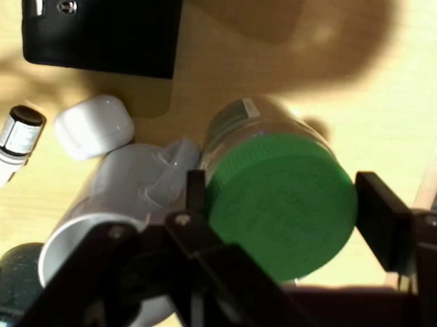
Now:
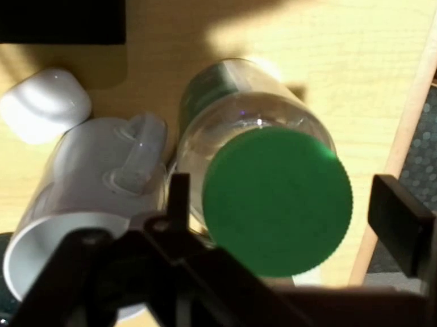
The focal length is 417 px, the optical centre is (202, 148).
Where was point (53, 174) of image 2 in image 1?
[90, 189]
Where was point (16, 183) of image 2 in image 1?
[55, 196]
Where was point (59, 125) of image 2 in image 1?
[104, 145]
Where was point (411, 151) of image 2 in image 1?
out of view
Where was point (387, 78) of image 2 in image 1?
[410, 137]
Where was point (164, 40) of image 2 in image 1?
[206, 80]
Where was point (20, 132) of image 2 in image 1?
[68, 148]
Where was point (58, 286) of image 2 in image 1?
on the gripper
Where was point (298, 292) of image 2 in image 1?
on the gripper
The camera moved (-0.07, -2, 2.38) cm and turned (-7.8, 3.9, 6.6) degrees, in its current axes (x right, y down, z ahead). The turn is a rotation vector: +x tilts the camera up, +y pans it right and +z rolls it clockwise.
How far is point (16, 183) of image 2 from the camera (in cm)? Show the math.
Match in image 1: (55, 196)
Lens distortion: small
Without the rotation = (55, 196) rotated by (7.8, -3.9, -6.6) degrees = (27, 158)
Parallax in y = 158 - 183 = -25 px
Pixels from centre = 158 - 148 = 10 px
Depth = (focal length * move down - pixels from centre * move ahead) / parallax = (417 * (-2) - 10 * 2.38) / (-25) = (-834 - 23.8) / (-25) = -857.8 / (-25) = 34.3 cm
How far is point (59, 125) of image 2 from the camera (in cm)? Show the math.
Match in image 1: (104, 145)
Lens distortion: small
Without the rotation = (104, 145) rotated by (7.8, -3.9, -6.6) degrees = (70, 101)
Parallax in y = 101 - 125 = -24 px
Pixels from centre = 101 - 148 = -47 px
Depth = (focal length * move down - pixels from centre * move ahead) / parallax = (417 * (-2) - (-47) * 2.38) / (-24) = (-834 - (-111.86)) / (-24) = -722.14 / (-24) = 30.1 cm
